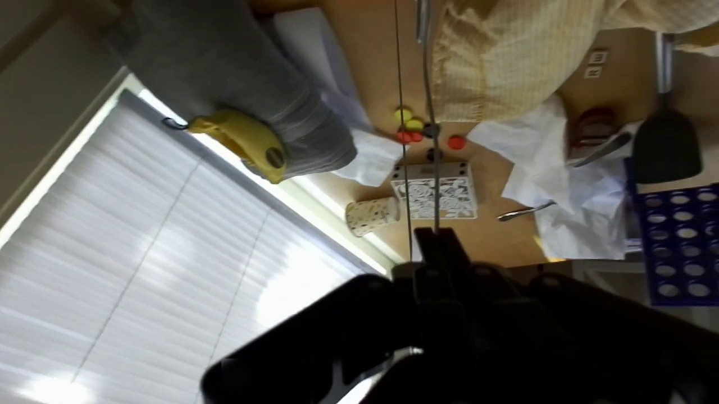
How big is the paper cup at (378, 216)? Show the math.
Real size ≈ 12.2 cm
Endpoints: (346, 221), (399, 213)
Size in pixels = √((399 − 346)² + (221 − 213)²) = 54 px
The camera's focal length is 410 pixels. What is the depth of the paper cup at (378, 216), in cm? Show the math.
Distance from the camera = focal length × real size ÷ size in pixels = 410 × 12.2 ÷ 54 = 92.6 cm
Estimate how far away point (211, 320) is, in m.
0.780
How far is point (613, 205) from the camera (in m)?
0.762
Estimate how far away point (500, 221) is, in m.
0.945
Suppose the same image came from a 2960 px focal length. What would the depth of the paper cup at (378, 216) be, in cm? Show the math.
Distance from the camera = focal length × real size ÷ size in pixels = 2960 × 12.2 ÷ 54 = 668.7 cm
